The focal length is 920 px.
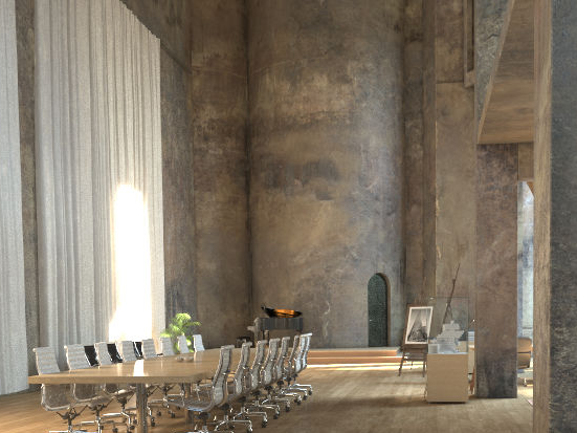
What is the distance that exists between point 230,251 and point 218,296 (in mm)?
1514

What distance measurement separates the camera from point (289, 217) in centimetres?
2855

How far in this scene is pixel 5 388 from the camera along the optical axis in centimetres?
1525

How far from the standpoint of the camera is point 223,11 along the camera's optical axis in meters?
30.3

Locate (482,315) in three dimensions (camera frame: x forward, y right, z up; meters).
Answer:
(14.08, 2.97, -1.50)

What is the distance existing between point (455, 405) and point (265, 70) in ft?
60.2

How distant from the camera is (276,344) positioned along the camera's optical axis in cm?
1191

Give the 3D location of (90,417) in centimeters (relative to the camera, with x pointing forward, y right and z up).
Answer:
(1195, -263, -264)

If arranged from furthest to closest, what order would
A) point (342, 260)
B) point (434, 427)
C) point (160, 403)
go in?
1. point (342, 260)
2. point (160, 403)
3. point (434, 427)

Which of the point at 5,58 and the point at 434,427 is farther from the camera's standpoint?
the point at 5,58

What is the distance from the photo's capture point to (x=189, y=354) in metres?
13.5

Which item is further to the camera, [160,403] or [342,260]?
[342,260]

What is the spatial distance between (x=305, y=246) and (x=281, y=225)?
1.06m

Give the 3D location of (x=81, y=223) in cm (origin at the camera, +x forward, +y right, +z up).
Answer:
(1922, -427, -16)

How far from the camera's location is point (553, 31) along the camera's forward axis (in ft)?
22.1

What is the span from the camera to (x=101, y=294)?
65.6 ft

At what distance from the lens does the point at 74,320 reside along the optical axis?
18.5 m

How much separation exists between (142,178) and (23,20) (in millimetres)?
6633

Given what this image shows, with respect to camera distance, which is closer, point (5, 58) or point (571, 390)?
point (571, 390)

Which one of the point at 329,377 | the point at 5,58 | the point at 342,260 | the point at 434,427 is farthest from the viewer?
the point at 342,260

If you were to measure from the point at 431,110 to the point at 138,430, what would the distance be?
21.6 metres

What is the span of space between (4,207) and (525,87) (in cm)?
907

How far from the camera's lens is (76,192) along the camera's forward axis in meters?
19.0
